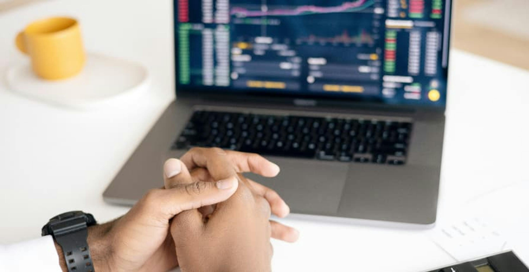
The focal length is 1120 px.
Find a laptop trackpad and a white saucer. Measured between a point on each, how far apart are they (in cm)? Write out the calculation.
Laptop trackpad: at (307, 184), depth ≈ 124.1 cm
White saucer: at (83, 84), depth ≈ 147.1 cm
Difference across the image ≈ 31.0 cm
Depth difference = 147.1 − 124.1 = 23.0 cm
Distance = √(difference across the image² + depth difference²) = √(31.0² + 23.0²) = 38.6 cm
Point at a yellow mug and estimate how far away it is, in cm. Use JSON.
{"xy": [53, 47], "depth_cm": 144.9}
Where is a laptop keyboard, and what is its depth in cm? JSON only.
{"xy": [299, 136], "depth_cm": 133.2}
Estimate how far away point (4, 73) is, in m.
1.523
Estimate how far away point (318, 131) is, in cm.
133.8
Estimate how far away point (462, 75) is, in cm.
149.6
